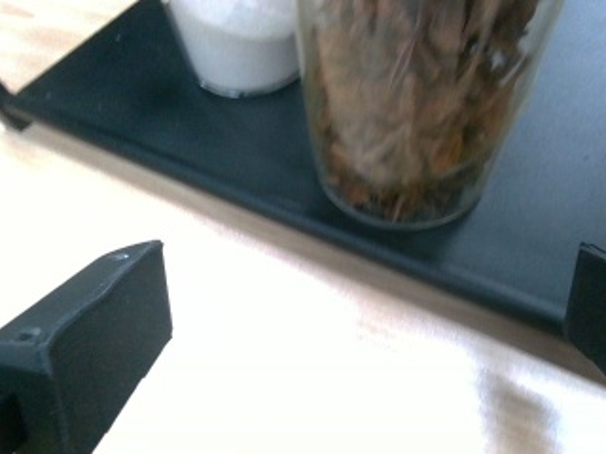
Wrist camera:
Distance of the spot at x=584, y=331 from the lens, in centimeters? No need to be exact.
8cm

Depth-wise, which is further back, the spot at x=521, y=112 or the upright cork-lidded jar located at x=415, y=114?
The spot at x=521, y=112

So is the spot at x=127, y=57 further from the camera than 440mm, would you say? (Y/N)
N

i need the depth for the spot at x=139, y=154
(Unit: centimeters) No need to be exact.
16cm

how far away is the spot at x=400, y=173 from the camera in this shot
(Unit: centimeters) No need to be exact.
12cm

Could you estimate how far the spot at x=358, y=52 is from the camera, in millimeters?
91mm

